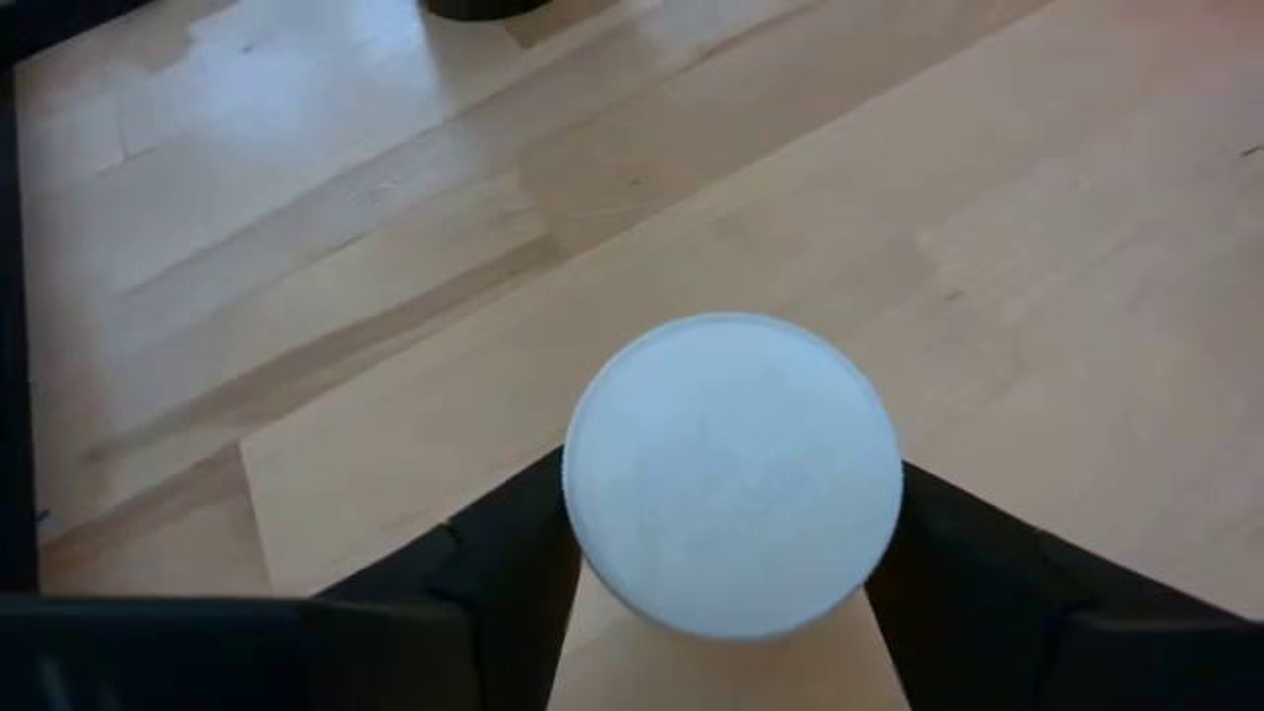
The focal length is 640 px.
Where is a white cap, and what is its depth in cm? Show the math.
Location: (735, 474)
Endpoints: (563, 476), (901, 476)
Size in pixels = 901 − 563 = 338 px
Real size ≈ 4.2 cm
Depth = focal length × real size ÷ size in pixels = 640 × 4.2 ÷ 338 = 8.0 cm
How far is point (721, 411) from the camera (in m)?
0.083
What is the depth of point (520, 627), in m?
0.071
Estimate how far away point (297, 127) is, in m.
0.231
